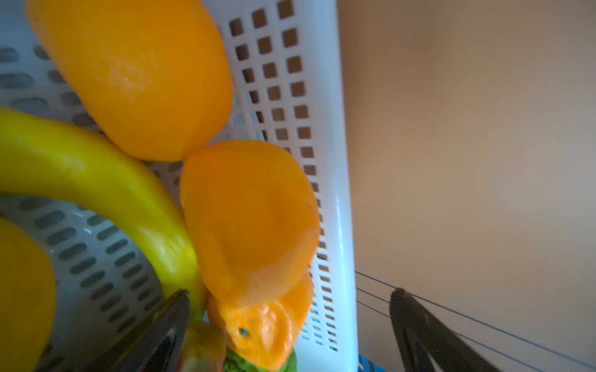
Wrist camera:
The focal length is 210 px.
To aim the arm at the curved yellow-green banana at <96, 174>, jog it 7.9 centimetres left and 5.2 centimetres up.
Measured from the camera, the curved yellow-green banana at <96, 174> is 8.7 centimetres away.
